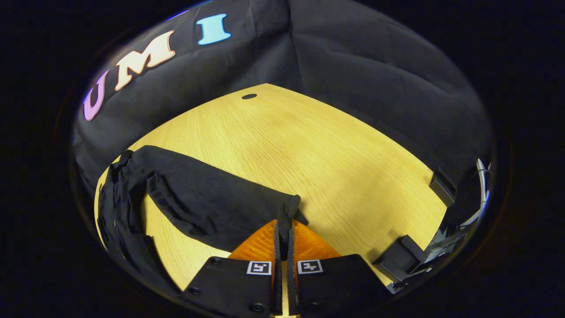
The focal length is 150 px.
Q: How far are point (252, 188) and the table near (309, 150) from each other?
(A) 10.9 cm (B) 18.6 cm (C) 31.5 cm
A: (A) 10.9 cm
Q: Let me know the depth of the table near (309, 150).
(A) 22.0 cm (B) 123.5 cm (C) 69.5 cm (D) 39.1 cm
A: (A) 22.0 cm
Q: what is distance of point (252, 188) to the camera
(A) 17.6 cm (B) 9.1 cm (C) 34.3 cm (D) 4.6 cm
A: (A) 17.6 cm
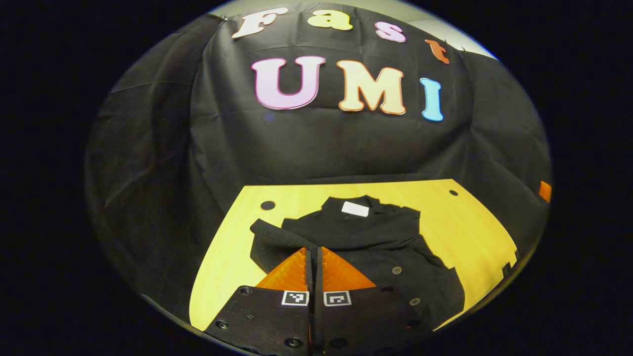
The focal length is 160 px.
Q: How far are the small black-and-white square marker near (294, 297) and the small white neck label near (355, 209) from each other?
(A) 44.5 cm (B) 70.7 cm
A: (A) 44.5 cm
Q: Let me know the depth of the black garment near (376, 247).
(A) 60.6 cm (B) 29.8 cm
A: (B) 29.8 cm
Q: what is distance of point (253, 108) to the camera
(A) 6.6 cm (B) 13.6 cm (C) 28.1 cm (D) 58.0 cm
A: (D) 58.0 cm
